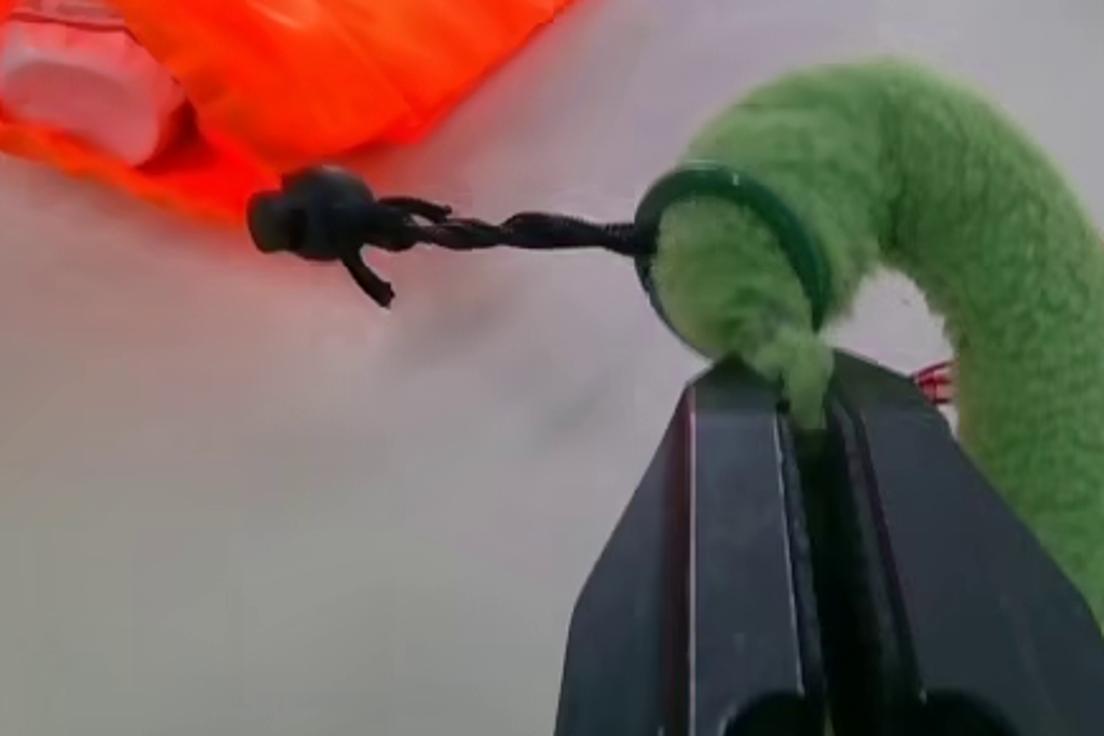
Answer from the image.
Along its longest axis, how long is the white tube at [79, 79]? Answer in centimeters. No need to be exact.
Roughly 4 cm at its longest.

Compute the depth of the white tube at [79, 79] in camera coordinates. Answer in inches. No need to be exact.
It's roughly 8 in from the lens.

